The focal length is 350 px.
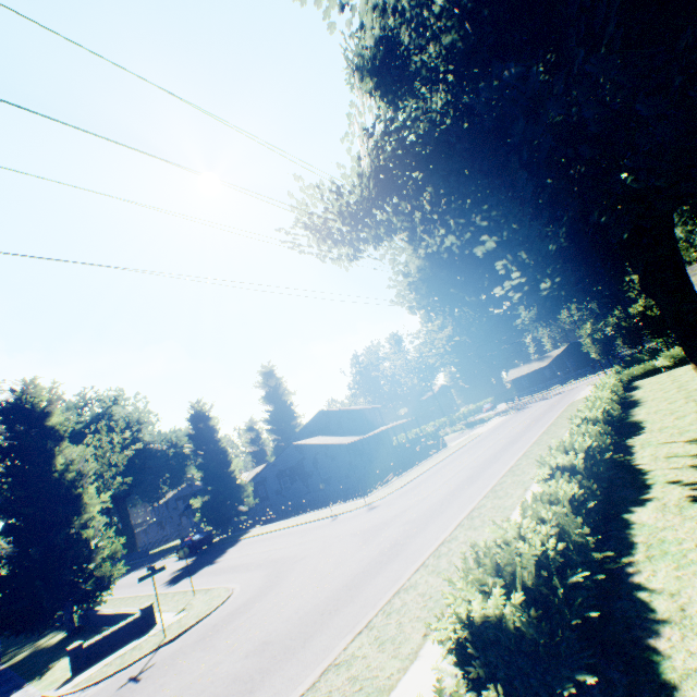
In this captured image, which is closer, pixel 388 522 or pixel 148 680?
pixel 148 680

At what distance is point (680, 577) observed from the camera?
5695mm

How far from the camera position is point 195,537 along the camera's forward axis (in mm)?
35125

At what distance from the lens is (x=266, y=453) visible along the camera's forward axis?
73.6m

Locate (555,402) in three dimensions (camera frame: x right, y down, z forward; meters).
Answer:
(23.20, 6.03, 38.97)

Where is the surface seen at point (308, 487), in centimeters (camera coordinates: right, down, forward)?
(-434, 1515, 3803)

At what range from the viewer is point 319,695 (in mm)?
6223

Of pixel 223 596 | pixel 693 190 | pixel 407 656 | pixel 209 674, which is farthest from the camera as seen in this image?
pixel 223 596

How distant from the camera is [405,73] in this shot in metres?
9.84

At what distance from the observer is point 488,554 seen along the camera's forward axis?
563 cm

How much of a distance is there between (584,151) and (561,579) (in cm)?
828

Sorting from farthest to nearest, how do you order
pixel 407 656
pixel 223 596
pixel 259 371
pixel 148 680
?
pixel 259 371 > pixel 223 596 > pixel 148 680 > pixel 407 656

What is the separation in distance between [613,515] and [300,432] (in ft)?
146

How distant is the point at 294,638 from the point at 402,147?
43.5 feet

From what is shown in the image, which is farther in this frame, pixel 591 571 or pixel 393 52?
pixel 393 52

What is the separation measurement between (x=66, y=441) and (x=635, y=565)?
2988 cm

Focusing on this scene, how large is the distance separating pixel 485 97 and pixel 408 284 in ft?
37.3

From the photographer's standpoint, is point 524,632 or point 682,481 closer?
point 524,632

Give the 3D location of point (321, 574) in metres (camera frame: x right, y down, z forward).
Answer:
(-0.99, 8.42, 12.99)

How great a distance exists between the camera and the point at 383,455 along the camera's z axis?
4878 centimetres

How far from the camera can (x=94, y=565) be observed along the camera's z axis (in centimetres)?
2164

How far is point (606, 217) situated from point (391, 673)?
1027 cm

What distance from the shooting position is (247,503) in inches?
1570
